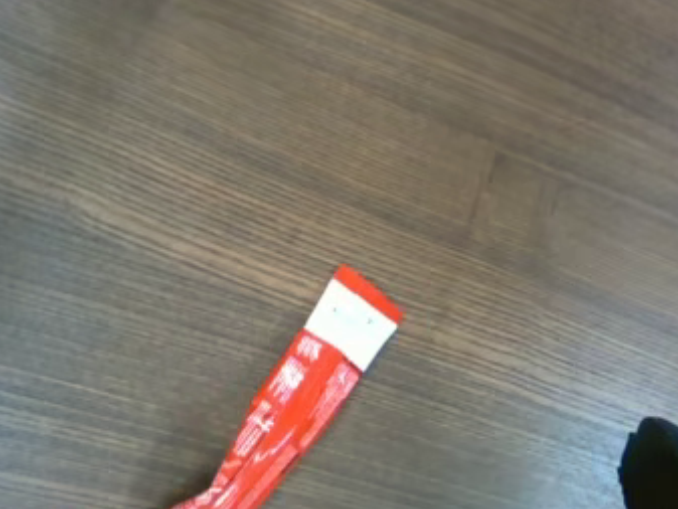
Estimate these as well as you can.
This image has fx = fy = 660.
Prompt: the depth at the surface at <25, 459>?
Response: In camera coordinates, the surface at <25, 459> has a depth of 23.5 centimetres.

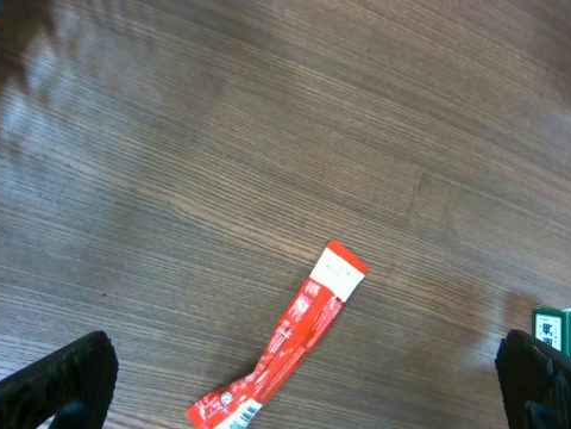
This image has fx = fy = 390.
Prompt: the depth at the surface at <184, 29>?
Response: In camera coordinates, the surface at <184, 29> has a depth of 27.2 centimetres.

